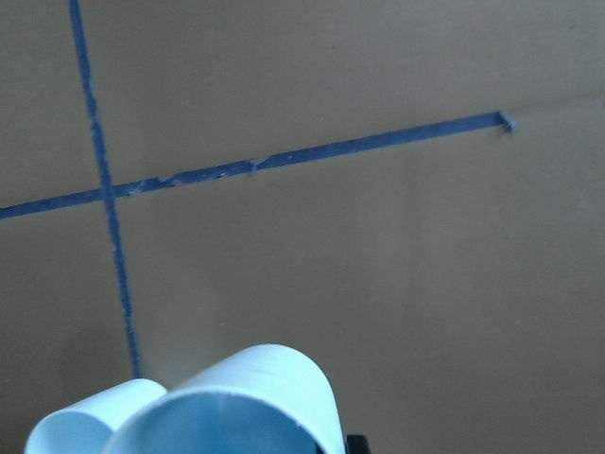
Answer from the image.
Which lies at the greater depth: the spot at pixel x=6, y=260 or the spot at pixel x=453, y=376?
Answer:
spot at pixel x=6, y=260
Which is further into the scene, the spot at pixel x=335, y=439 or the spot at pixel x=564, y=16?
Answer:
spot at pixel x=564, y=16
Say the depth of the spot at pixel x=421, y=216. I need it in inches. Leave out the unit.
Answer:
12.4
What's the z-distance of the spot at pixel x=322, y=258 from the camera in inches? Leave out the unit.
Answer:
13.0
